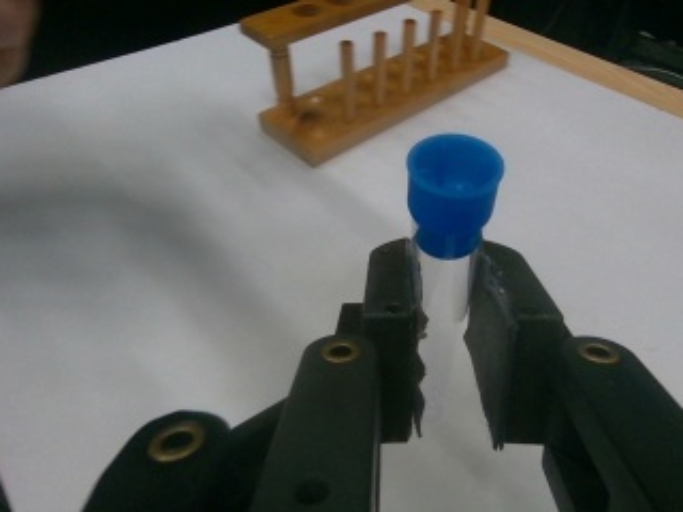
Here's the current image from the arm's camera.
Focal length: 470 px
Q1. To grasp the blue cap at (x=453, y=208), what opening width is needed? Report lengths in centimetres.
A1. 1.3 cm.

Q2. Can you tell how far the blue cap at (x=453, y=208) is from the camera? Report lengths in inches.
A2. 2.7 in.

